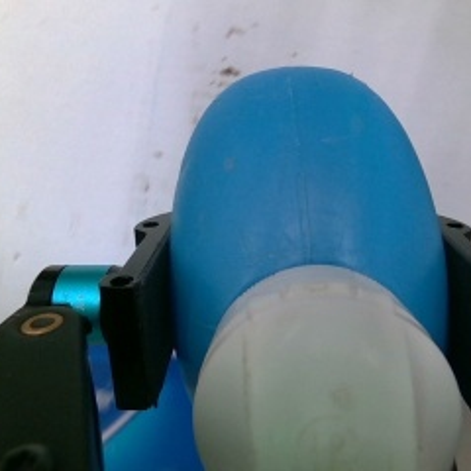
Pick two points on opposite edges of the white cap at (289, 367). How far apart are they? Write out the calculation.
True size: about 3.5 cm
Edge pixels: (202, 368), (447, 366)
Apparent size = sqrt((447 - 202)^2 + (368 - 366)^2) = 245 px
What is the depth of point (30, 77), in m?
0.382
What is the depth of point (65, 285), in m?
0.083
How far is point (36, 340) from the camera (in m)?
0.067
